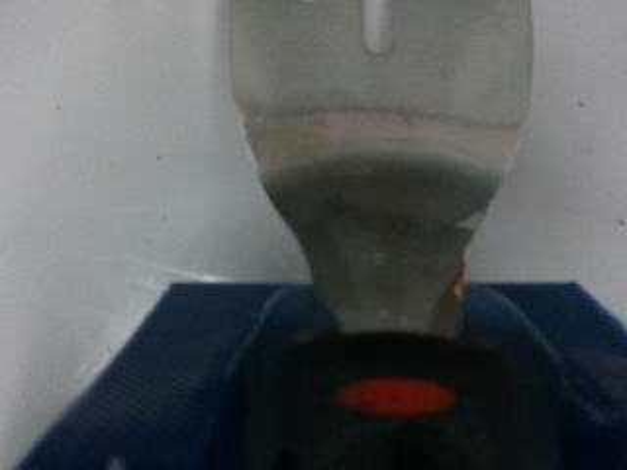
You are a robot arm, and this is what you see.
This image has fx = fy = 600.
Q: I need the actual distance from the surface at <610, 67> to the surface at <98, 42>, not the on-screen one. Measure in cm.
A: 10.4 cm
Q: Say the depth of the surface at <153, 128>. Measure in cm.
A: 12.2 cm
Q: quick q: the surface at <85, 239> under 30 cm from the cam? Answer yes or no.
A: Yes
